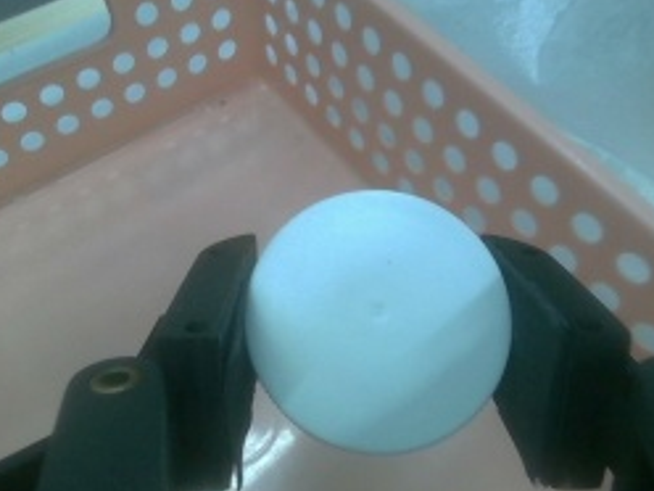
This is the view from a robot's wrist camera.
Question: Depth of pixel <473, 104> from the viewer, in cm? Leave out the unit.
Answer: 16.5

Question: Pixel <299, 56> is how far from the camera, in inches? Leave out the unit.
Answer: 9.1

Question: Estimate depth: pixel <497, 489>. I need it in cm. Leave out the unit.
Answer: 18.3

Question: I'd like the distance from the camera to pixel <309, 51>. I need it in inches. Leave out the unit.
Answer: 8.8

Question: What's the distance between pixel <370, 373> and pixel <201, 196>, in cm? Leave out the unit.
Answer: 17.7

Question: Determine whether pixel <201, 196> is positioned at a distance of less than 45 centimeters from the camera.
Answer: Yes.

